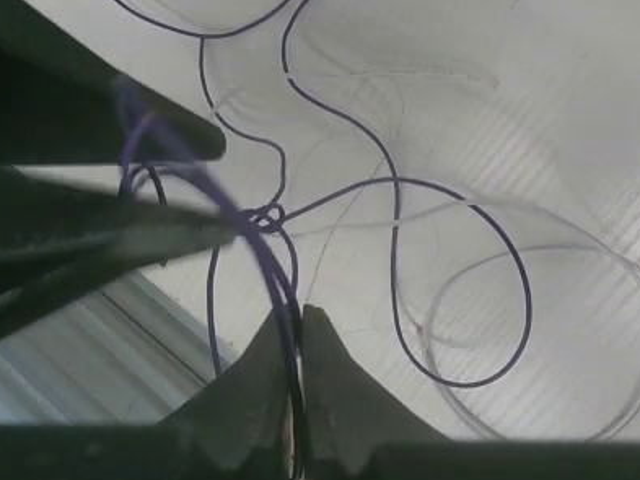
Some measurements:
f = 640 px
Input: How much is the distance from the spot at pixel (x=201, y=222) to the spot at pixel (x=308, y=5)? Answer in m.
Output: 0.164
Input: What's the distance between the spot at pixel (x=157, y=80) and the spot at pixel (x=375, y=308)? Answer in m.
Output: 0.156
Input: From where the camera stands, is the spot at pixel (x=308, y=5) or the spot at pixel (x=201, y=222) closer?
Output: spot at pixel (x=201, y=222)
